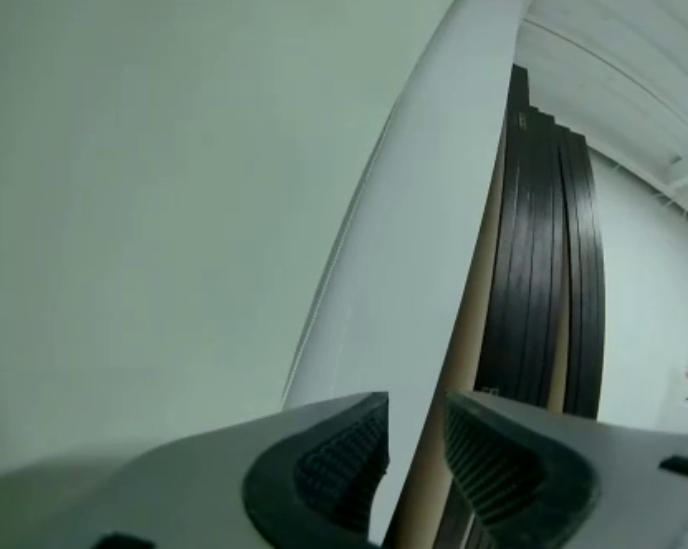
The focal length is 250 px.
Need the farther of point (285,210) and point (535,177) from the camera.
It's point (535,177).
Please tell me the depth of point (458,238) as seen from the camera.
0.385 m, roughly.
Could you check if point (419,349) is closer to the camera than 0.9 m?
yes
